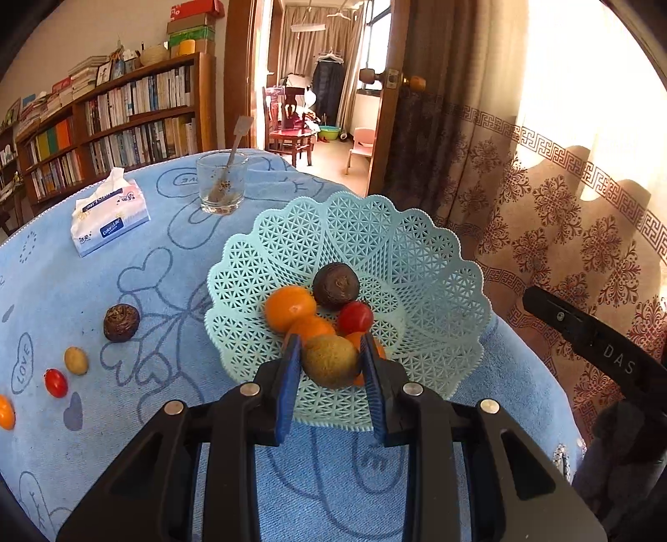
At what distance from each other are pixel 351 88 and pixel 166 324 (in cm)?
459.7

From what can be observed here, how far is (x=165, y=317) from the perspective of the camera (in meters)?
0.20

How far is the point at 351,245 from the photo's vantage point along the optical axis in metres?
0.26

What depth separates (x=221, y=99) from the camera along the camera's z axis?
3.268 feet

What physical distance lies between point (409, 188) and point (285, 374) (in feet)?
3.40

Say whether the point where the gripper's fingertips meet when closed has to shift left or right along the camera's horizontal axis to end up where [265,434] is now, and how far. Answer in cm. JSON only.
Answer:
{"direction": "left", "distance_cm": 1.9}

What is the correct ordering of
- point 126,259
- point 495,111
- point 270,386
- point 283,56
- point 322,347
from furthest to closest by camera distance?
point 283,56 → point 495,111 → point 126,259 → point 322,347 → point 270,386

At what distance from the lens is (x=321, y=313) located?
21.5 cm

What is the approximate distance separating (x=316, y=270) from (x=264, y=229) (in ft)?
0.21

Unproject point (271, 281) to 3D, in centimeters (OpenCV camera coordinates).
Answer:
(-5.4, 0.6, 22.9)

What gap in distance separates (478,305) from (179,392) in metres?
0.24

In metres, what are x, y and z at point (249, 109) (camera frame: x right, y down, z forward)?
(-0.421, -0.850, 1.077)

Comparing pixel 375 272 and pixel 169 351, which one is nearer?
pixel 169 351

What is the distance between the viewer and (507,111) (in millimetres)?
510

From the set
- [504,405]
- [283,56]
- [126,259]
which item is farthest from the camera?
[283,56]

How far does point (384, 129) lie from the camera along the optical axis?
595 millimetres

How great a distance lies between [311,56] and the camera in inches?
133.89

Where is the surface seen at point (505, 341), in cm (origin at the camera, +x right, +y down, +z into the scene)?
(15.9, 6.1, 18.8)

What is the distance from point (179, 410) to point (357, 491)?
13.1cm

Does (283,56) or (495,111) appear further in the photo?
(283,56)

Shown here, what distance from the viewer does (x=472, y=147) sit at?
2.076 ft

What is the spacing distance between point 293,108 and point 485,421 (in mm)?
3199

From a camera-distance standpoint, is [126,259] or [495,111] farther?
[495,111]

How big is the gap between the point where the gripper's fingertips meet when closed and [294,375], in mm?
38

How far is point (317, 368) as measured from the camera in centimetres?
10.6

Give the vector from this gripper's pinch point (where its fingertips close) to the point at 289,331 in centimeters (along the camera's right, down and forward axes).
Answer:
(-2.9, 0.5, 4.6)

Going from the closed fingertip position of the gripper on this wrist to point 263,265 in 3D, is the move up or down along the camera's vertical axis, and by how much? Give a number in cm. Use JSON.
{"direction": "up", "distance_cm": 4.3}
